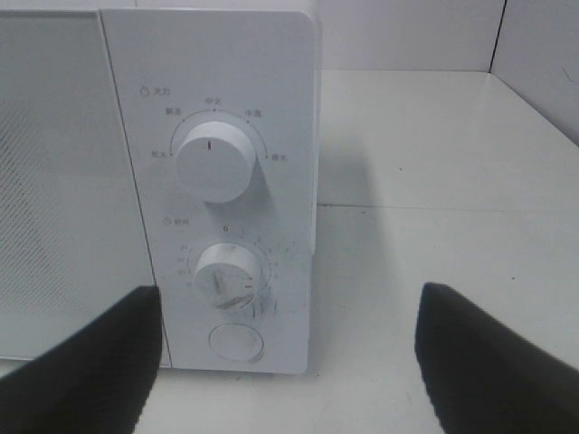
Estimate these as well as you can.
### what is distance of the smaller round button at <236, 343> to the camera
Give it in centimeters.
approx. 29.6 centimeters

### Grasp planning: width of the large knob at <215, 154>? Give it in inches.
approx. 1.4 inches

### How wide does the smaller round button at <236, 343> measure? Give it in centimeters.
approx. 3.5 centimeters

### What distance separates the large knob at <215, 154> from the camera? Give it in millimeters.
approx. 208 millimeters

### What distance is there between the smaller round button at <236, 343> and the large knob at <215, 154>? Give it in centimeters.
approx. 14.5 centimeters

